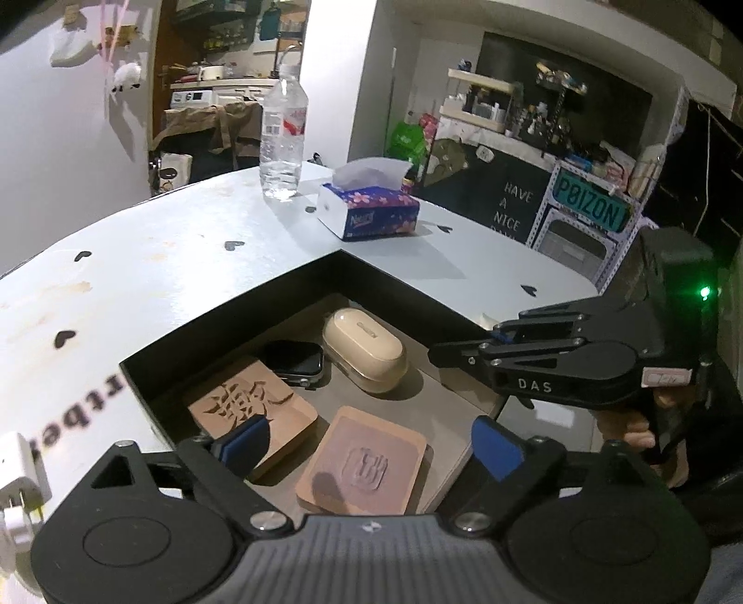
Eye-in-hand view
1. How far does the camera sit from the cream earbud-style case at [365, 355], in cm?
approx. 24.1cm
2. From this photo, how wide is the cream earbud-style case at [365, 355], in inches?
approx. 1.7in
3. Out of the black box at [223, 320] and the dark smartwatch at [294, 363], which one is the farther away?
the dark smartwatch
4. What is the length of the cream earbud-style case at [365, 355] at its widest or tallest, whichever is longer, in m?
approx. 0.073m
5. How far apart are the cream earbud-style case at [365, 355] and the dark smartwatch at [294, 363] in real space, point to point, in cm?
approx. 5.5cm
